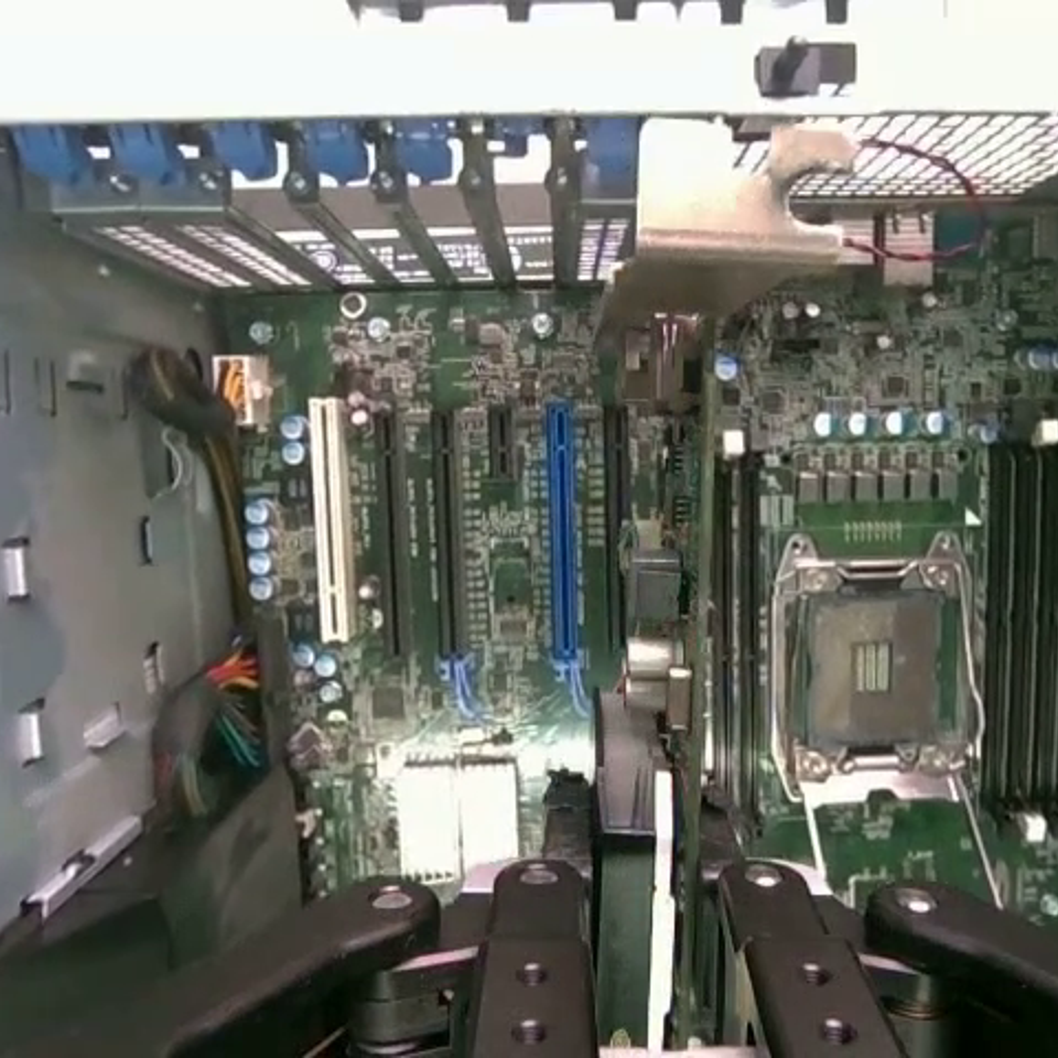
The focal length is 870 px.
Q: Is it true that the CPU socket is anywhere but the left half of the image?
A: yes
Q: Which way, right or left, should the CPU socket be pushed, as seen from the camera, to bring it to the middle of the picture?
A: left
